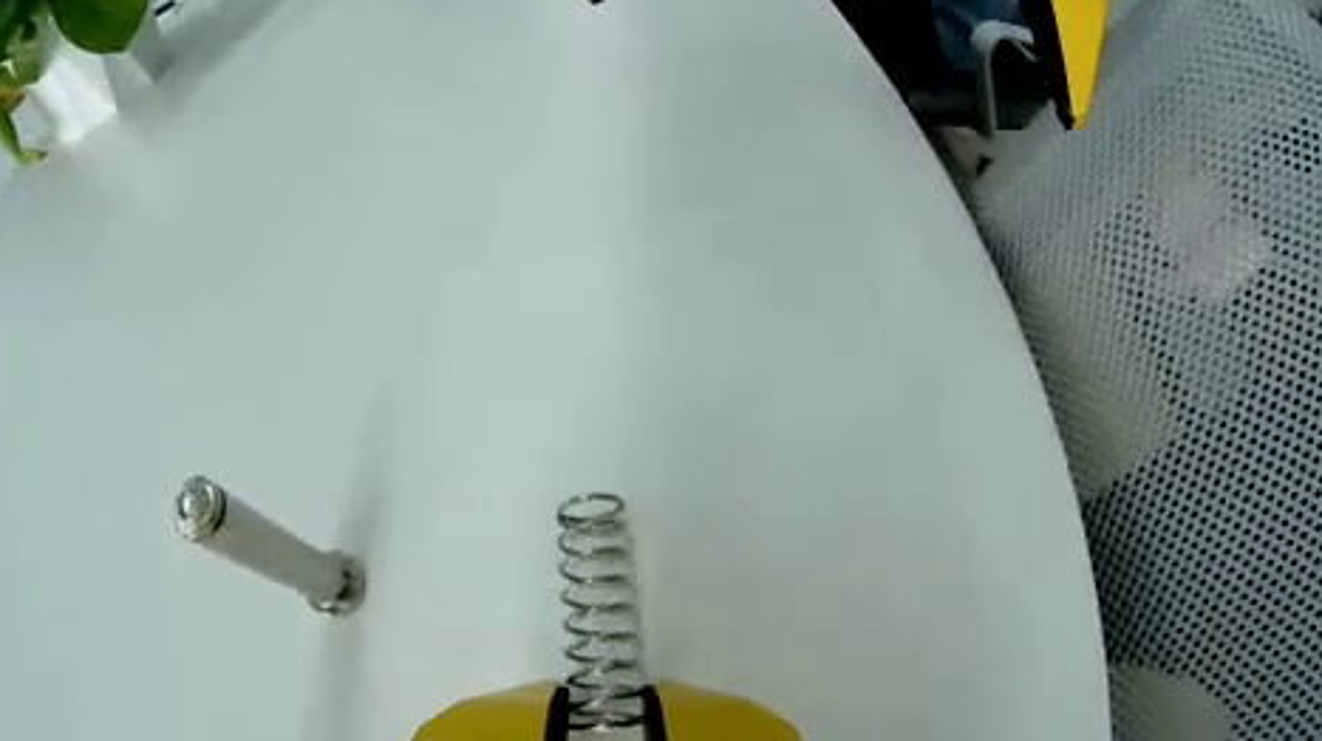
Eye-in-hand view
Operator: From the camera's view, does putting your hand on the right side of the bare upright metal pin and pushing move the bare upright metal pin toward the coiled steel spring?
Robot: No.
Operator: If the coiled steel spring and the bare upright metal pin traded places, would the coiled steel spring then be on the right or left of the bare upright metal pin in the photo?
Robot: Left.
